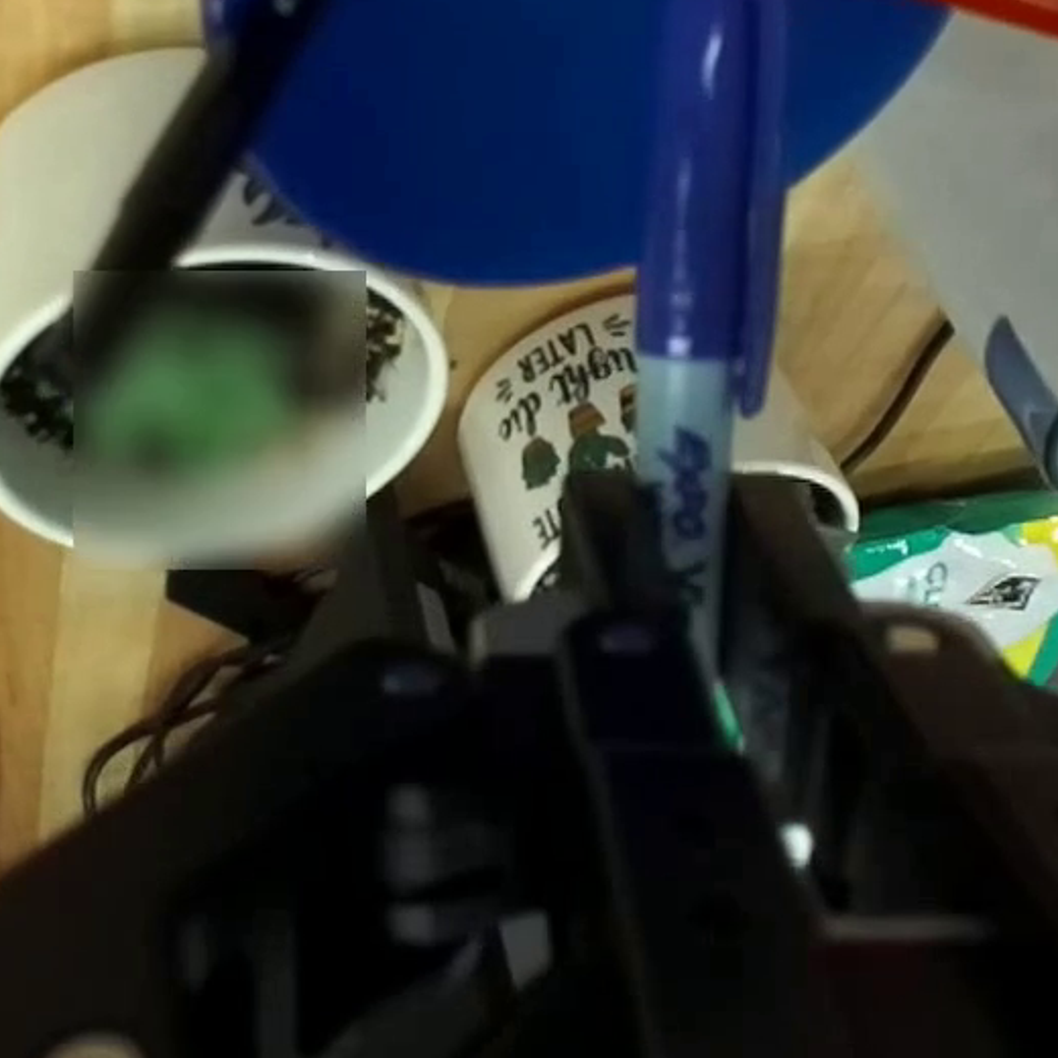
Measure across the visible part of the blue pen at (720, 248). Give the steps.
True size ~ 1.3 cm
Opposite edges: (644, 243), (776, 253)
Size in pixels = sqrt((776 - 644)**2 + (253 - 243)**2) = 132 px
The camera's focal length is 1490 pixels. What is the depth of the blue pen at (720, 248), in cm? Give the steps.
Depth = focal length * true size / size in pixels = 1490 * 1.3 / 132 = 14.7 cm
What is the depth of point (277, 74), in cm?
13.7
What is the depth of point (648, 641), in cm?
12.6
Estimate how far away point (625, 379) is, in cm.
31.5
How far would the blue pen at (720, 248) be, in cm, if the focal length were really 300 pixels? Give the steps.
Depth = focal length * true size / size in pixels = 300 * 1.3 / 132 = 3.0 cm
